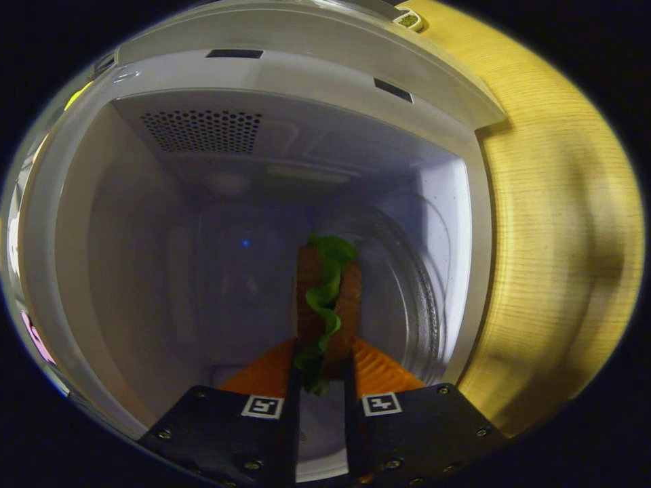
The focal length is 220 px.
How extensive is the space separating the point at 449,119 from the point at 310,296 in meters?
0.134

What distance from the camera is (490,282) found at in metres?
0.114

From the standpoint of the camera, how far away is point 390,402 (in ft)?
0.175

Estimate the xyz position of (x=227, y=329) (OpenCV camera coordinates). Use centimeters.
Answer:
(-15.7, 15.5, 30.1)

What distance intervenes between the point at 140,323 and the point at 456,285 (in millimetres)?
229

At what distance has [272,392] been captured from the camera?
0.210ft

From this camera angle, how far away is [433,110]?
81 mm

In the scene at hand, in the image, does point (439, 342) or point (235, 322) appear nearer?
point (439, 342)

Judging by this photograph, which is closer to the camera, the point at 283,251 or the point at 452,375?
the point at 452,375

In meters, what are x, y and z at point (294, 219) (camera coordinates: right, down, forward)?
(-0.045, -0.041, 0.315)

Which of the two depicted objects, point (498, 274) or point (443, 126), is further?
point (498, 274)

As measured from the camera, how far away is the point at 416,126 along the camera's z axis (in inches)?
3.07

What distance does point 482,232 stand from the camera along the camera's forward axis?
0.096 metres

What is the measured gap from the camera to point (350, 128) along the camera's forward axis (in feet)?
0.271

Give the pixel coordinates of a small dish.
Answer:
(407, 19)

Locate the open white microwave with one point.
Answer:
(87, 237)

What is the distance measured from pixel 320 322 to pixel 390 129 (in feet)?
0.371

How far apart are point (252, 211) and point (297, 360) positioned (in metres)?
0.254

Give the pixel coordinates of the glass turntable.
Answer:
(423, 291)

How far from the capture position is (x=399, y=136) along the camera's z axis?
0.084 m

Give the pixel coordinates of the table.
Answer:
[555, 237]
